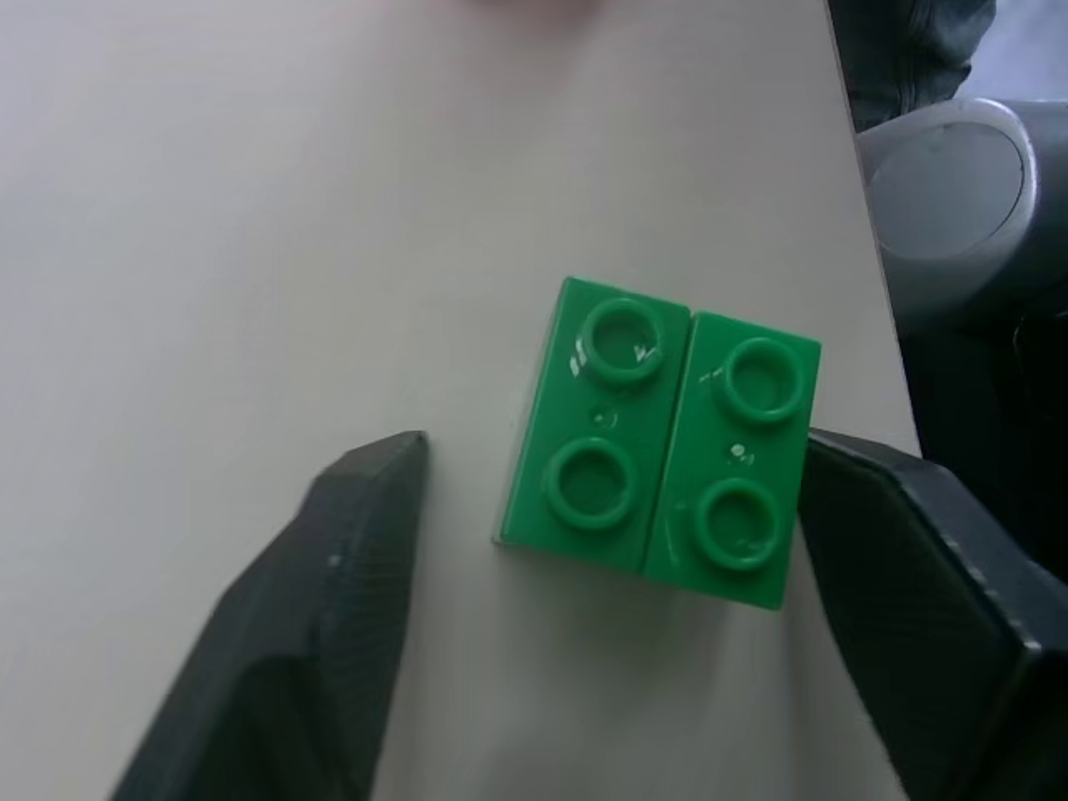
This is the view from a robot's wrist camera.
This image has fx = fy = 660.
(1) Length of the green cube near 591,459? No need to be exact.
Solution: I make the green cube near 591,459 about 4 cm.
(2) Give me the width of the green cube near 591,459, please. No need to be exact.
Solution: The green cube near 591,459: about 2 cm.
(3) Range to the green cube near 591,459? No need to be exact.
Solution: About 9 cm from the camera.
